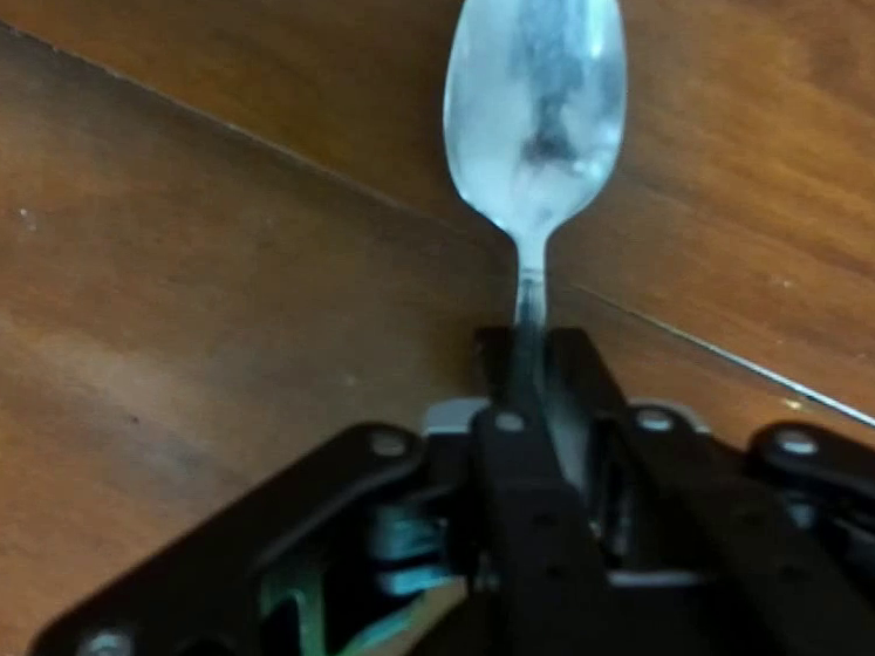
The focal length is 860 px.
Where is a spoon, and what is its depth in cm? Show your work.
Location: (538, 73)
Edge pixels: (447, 155), (609, 174)
Size in pixels = √((609 − 447)² + (174 − 155)²) = 163 px
Real size ≈ 3.0 cm
Distance from the camera = focal length × real size / size in pixels = 860 × 3.0 / 163 = 15.8 cm
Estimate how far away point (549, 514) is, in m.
0.10
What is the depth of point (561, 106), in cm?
15.7
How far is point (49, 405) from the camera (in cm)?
17.6
